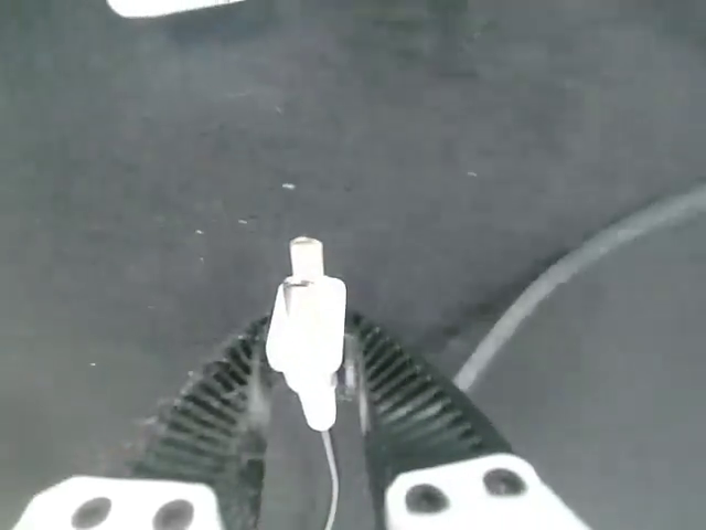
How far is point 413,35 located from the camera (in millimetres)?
125

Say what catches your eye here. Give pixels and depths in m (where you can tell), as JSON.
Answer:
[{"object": "black cable", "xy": [574, 266]}, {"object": "small white plug", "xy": [307, 320], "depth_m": 0.114}]

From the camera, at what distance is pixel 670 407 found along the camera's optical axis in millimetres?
185

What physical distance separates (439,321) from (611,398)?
0.07 m

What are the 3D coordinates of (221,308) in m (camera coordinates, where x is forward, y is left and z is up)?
(0.162, 0.041, -0.017)

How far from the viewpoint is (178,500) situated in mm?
74

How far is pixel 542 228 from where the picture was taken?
0.493ft

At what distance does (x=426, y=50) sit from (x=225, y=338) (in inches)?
4.22

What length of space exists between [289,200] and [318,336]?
0.05 metres

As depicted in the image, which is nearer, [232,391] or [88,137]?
[232,391]

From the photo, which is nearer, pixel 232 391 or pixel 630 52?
pixel 232 391

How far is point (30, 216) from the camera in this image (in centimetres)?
14.6

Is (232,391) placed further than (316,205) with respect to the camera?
No

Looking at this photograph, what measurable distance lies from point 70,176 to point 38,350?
0.218 ft

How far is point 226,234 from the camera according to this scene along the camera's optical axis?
0.15 metres

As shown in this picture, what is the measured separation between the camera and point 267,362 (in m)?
0.11

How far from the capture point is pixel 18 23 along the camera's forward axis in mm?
122

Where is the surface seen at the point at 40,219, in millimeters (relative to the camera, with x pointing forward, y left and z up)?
(146, 89, 11)
